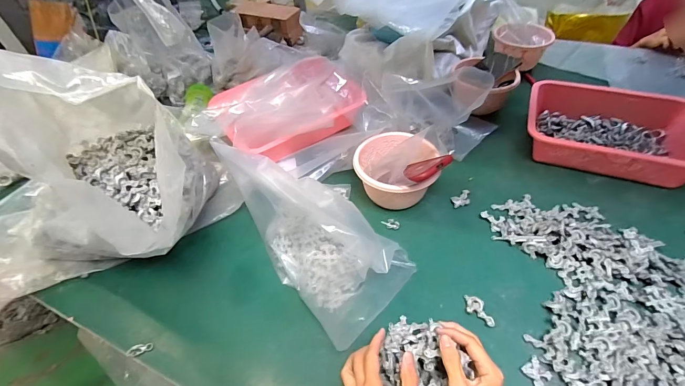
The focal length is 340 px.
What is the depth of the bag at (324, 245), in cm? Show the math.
Edge pixels: (213, 138), (367, 326)
True size ≈ 38.5 cm
Apparent size = √((367 - 213)² + (326 - 138)²) = 243 px
Depth = focal length × true size / apparent size = 340 × 38.5 / 243 = 53.9 cm
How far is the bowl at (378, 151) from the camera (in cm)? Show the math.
Edge pixels: (354, 171), (440, 171)
True size ≈ 15.8 cm
Apparent size = 440 - 354 = 86 px
Depth = focal length × true size / apparent size = 340 × 15.8 / 86 = 62.5 cm
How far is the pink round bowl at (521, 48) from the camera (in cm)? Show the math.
Edge pixels: (492, 36), (555, 36)
True size ≈ 17.1 cm
Apparent size = 555 - 492 = 63 px
Depth = focal length × true size / apparent size = 340 × 17.1 / 63 = 92.3 cm
